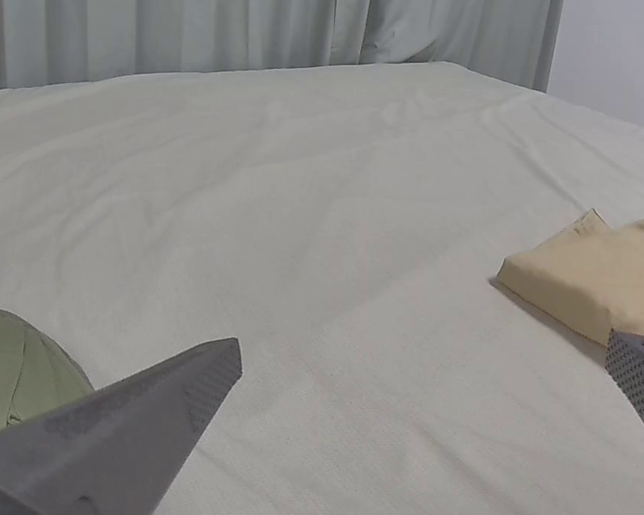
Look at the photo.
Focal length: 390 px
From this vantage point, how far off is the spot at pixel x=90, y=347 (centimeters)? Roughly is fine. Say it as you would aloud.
Twenty-nine centimetres
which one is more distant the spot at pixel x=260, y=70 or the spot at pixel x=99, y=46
The spot at pixel x=260, y=70
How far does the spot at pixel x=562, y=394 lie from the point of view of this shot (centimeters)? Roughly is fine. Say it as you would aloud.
Twenty-six centimetres
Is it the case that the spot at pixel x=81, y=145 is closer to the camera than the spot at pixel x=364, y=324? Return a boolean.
False
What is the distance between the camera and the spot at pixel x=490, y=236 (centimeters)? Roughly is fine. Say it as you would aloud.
Forty-two centimetres
